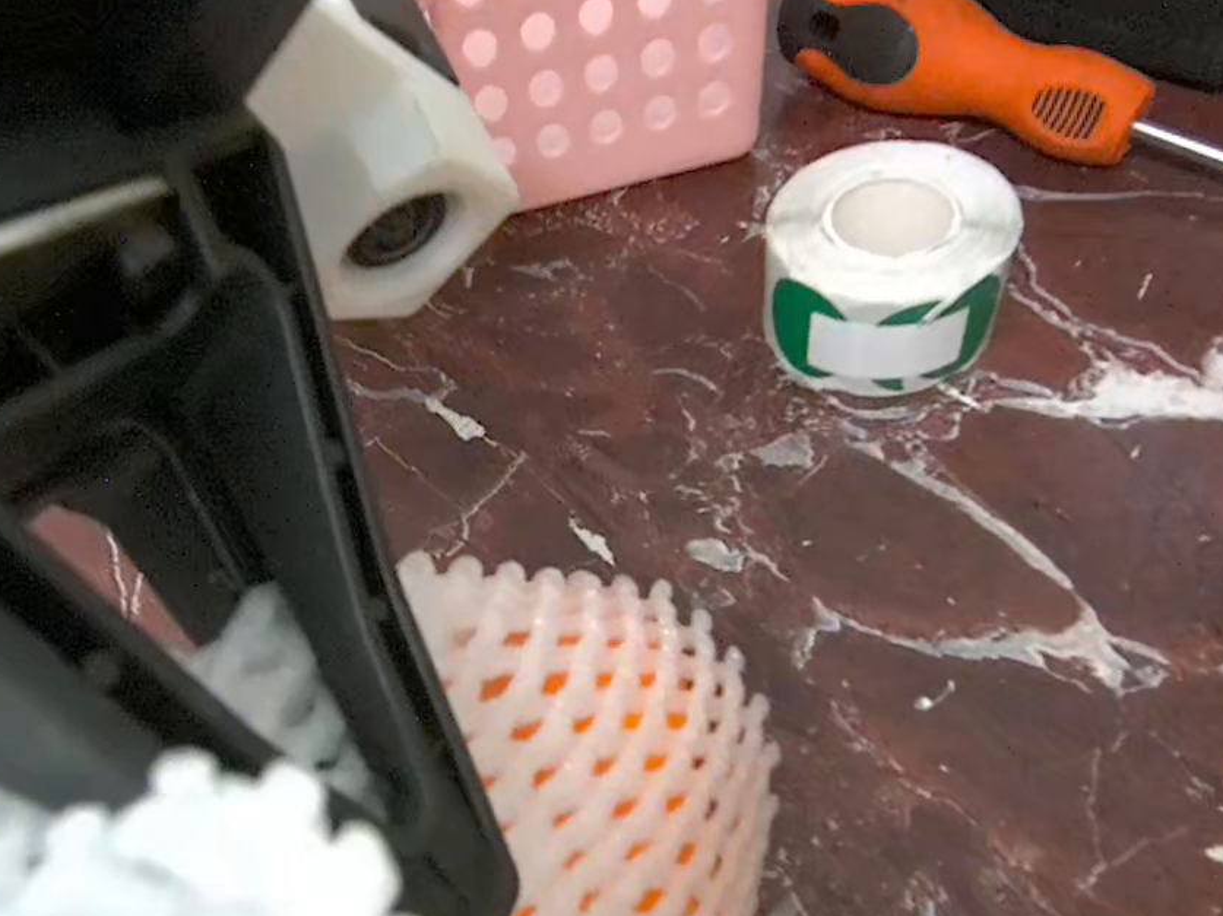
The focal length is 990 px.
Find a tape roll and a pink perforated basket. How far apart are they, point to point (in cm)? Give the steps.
Tape roll: pixel (897, 219), depth ≈ 22.9 cm
Pink perforated basket: pixel (596, 0), depth ≈ 24.2 cm
Gap across the image ≈ 8.7 cm
Depth gap = 24.2 − 22.9 = 1.3 cm
Total distance = √(gap across the image² + depth gap²) = √(8.7² + 1.3²) = 8.8 cm
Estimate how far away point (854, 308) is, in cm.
21.7
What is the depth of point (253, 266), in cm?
9.3
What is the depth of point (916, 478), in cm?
21.9
